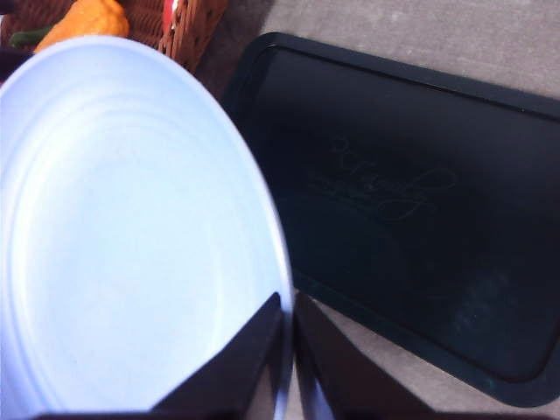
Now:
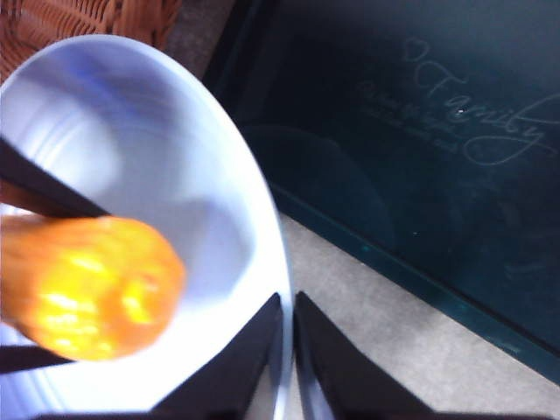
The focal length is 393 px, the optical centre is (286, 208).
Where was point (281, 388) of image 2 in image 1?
moved
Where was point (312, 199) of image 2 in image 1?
hidden
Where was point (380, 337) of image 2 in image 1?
hidden
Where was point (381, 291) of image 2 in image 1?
hidden
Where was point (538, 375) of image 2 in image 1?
[445, 374]
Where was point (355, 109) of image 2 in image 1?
[302, 185]
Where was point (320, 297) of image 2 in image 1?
hidden
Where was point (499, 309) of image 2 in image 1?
[411, 324]
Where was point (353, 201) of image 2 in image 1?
[304, 251]
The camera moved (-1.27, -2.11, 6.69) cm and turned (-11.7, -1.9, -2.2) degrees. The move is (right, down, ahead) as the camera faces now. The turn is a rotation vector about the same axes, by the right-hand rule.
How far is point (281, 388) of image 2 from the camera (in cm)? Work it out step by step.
Match in image 1: it moved, so can't triangulate
Estimated depth ~ 10.2 cm
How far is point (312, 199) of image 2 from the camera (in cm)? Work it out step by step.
Match in image 1: hidden, so can't triangulate
Estimated depth ~ 20.5 cm
